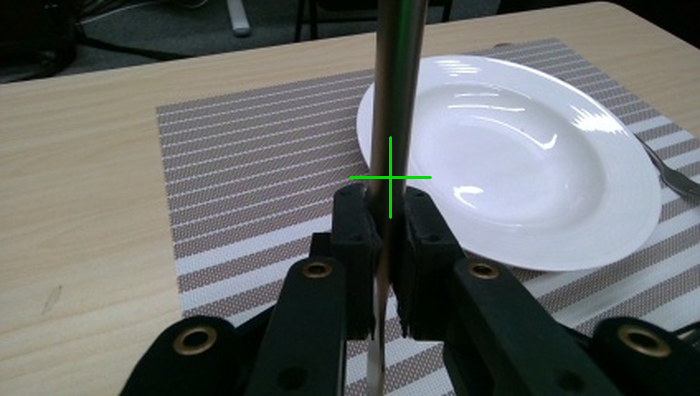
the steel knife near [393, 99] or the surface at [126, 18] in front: the steel knife near [393, 99]
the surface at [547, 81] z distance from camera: 0.307 m
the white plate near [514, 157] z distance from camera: 0.284 m
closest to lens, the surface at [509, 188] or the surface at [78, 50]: the surface at [509, 188]
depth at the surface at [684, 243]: 0.255 m
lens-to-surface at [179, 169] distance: 0.259 m
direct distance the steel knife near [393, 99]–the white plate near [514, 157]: 0.247 m
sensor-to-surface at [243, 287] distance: 0.208 m
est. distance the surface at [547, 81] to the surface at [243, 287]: 0.295 m
